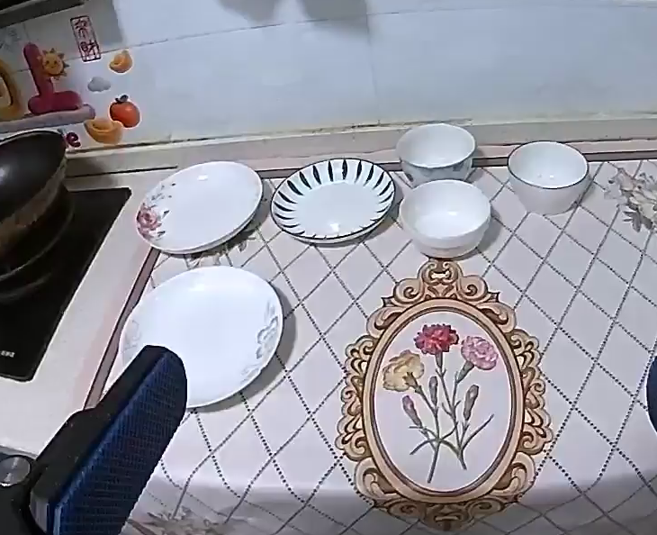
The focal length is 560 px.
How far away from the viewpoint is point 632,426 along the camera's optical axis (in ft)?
1.580

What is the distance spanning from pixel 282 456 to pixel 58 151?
1.925ft

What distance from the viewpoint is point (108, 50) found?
2.690 ft

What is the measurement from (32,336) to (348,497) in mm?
501

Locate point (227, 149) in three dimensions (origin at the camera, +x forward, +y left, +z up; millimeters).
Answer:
(920, 175, 194)

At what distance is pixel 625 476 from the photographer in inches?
17.72

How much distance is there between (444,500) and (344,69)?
24.02 inches

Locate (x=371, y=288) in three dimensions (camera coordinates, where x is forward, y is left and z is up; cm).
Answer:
(68.7, -5.2, -2.6)

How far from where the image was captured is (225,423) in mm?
584

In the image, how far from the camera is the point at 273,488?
52.4cm

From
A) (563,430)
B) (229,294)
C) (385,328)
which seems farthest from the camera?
(229,294)

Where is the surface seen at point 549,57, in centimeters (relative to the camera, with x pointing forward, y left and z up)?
(73.2, -32.3, 30.9)

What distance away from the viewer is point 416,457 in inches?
20.37

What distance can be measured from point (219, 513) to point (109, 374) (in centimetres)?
21.7

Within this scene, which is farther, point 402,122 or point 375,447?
point 402,122

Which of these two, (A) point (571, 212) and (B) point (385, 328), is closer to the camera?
(B) point (385, 328)

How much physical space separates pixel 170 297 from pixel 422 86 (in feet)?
1.571

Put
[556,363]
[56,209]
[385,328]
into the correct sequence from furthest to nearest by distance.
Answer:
[56,209] > [385,328] > [556,363]

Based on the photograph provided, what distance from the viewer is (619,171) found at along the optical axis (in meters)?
0.750

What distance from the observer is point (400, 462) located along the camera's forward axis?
20.35 inches

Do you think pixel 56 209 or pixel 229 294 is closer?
pixel 229 294

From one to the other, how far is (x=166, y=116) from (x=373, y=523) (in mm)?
711

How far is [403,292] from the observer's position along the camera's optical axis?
0.672 m
